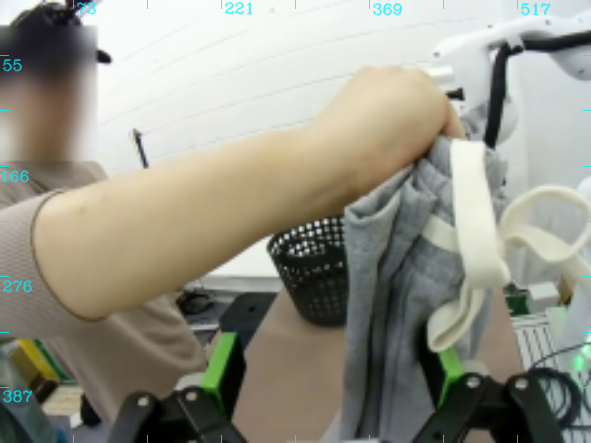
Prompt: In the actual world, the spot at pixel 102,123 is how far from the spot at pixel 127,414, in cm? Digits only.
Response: 268

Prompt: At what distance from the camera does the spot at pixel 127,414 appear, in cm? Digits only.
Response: 9

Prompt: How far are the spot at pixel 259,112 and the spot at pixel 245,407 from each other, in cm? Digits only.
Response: 158

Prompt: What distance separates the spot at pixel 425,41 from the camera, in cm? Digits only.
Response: 140

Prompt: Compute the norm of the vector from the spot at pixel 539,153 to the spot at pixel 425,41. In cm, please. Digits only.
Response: 81

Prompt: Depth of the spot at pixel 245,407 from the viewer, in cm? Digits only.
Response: 56

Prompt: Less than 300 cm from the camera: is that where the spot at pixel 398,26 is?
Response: yep

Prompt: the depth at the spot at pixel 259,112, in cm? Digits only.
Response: 180

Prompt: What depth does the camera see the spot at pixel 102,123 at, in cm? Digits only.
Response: 219

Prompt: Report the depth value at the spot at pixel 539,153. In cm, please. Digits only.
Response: 135

